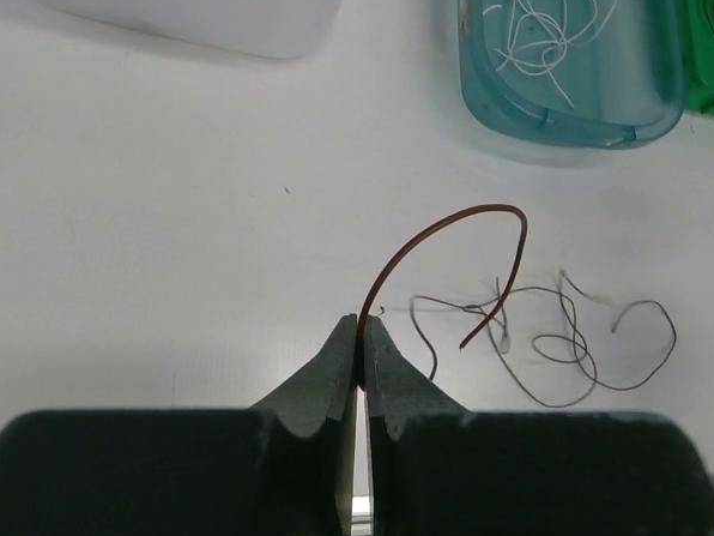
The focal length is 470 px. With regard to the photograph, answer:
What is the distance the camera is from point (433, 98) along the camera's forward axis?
0.511 metres

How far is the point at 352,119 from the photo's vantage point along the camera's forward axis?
1.582ft

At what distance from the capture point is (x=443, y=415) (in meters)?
0.034

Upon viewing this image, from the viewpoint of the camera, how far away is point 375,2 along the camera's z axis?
0.523 metres

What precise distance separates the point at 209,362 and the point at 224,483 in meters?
0.389

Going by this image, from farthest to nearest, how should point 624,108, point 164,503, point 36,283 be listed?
point 624,108 > point 36,283 > point 164,503

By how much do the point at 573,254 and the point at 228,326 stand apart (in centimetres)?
36.7

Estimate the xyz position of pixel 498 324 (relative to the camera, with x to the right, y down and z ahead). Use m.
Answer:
(0.142, 0.056, 0.467)

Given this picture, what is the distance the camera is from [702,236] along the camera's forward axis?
557 millimetres

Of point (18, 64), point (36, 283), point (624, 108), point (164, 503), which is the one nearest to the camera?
point (164, 503)

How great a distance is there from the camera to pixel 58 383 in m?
0.368

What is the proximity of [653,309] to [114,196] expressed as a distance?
564 millimetres

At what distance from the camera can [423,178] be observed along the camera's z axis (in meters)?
0.485

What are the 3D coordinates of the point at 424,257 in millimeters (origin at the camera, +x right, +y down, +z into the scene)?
(67, -11, 465)

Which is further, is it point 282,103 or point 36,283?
point 282,103

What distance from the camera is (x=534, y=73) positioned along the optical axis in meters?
0.543

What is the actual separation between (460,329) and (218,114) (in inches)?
12.25

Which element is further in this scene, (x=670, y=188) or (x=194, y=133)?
(x=670, y=188)

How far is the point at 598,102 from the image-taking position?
0.560m

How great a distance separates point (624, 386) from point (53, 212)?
22.46 inches

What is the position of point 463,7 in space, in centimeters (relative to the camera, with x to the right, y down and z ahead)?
(10.5, -25.7, 46.0)

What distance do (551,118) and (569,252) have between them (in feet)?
0.493

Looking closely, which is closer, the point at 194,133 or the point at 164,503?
the point at 164,503
